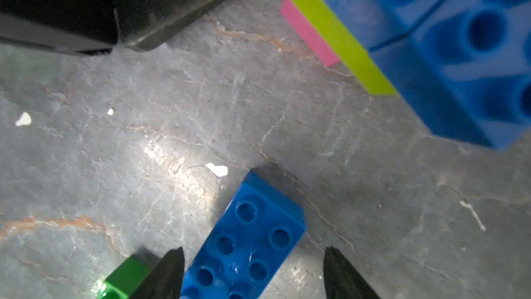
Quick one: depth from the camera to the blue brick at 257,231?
95 mm
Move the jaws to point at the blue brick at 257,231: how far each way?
0 mm right; 10 mm up
